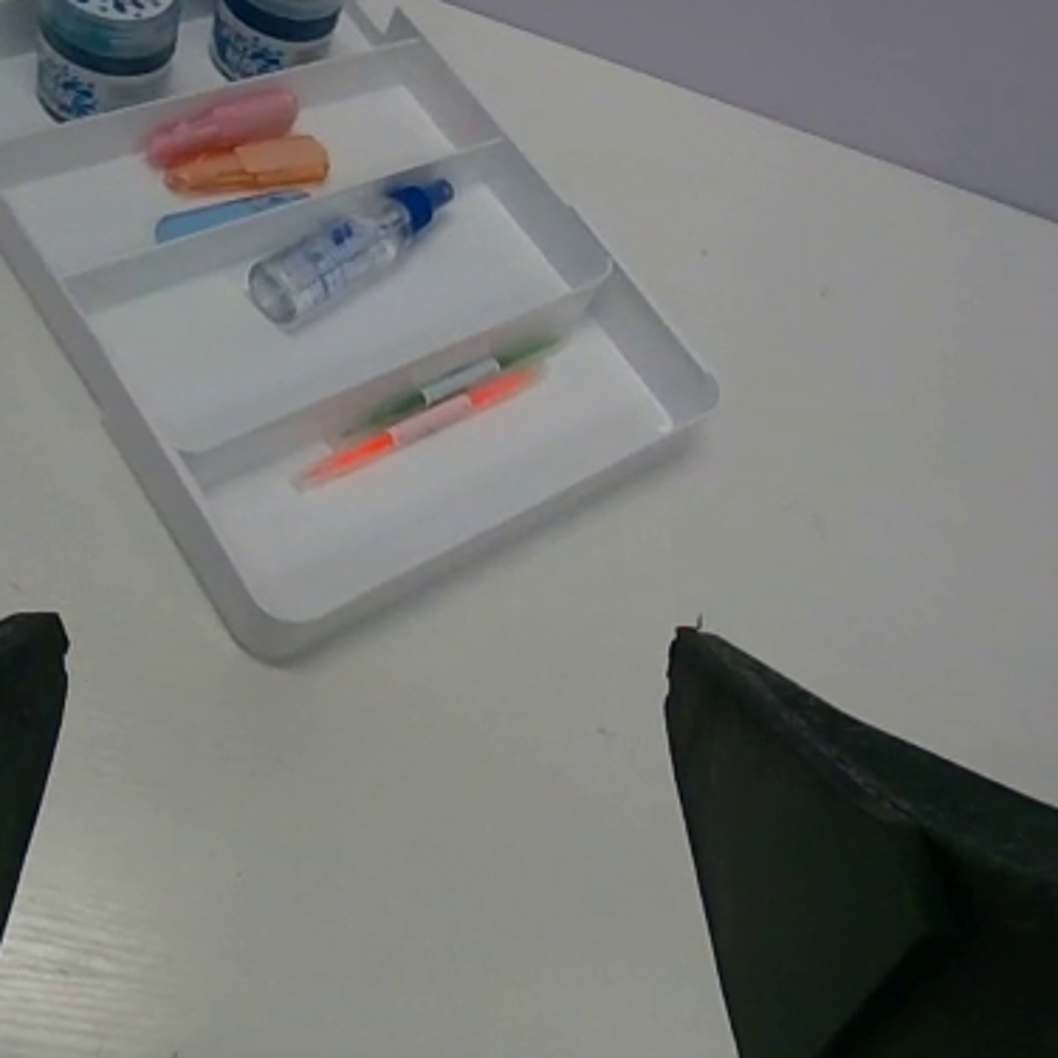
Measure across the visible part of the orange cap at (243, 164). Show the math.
Physical size ≈ 8.5 cm
Opposite edges: (166, 171), (329, 158)
Apparent size = √((329 − 166)² + (171 − 158)²) = 164 px
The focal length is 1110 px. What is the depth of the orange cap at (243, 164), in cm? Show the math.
Distance from the camera = focal length × physical size / apparent size = 1110 × 8.5 / 164 = 57.5 cm
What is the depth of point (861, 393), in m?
0.638
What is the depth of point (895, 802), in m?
0.085
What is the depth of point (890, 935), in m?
0.079
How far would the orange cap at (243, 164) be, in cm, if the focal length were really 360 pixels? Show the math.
Distance from the camera = focal length × physical size / apparent size = 360 × 8.5 / 164 = 18.7 cm
